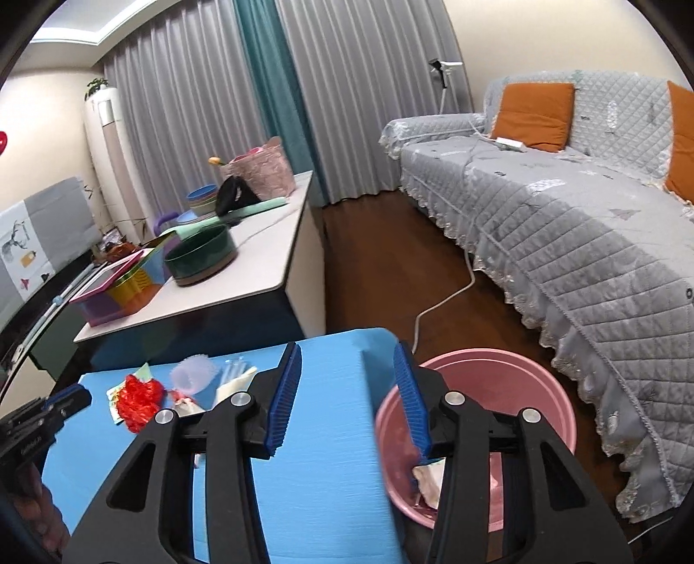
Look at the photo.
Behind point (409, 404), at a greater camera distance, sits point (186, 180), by 1.77m.
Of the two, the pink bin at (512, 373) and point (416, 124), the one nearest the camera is the pink bin at (512, 373).
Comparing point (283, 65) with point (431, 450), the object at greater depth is point (283, 65).
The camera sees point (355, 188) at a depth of 2.11m.
